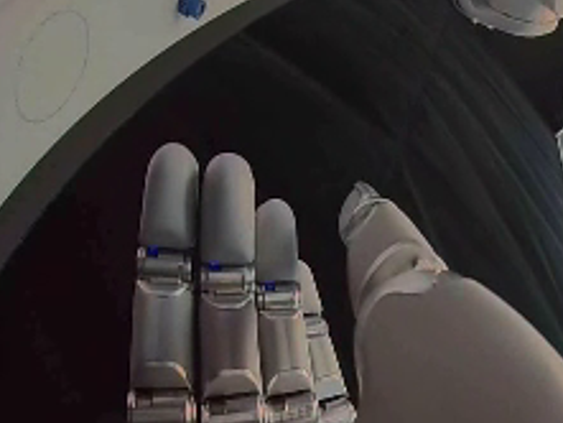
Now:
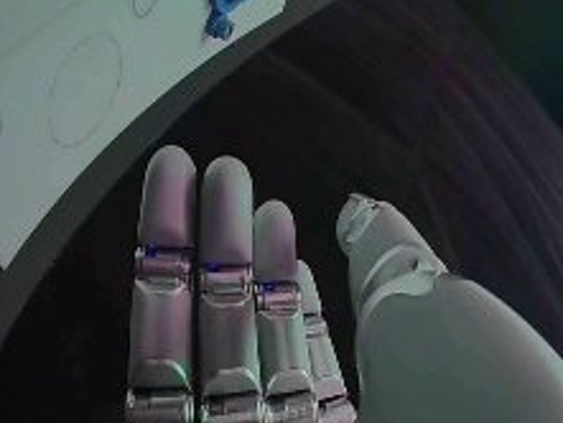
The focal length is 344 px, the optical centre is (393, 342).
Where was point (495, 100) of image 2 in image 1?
[481, 94]
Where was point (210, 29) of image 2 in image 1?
[181, 7]
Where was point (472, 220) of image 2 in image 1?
[455, 212]
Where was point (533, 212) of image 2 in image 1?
[518, 206]
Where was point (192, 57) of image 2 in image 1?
[163, 36]
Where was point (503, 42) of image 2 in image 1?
[491, 37]
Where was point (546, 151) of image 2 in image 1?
[533, 146]
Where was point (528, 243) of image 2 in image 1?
[512, 236]
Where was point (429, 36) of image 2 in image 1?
[416, 29]
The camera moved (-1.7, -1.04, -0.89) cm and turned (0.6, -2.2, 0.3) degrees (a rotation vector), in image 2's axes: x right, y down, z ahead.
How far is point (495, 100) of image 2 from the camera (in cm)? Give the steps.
Same point in image 1: (481, 94)
Lens distortion: too large to triangulate
Estimated depth ≈ 167.5 cm
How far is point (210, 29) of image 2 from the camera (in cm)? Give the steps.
Same point in image 1: (181, 7)
Lens distortion: too large to triangulate
Estimated depth ≈ 23.9 cm
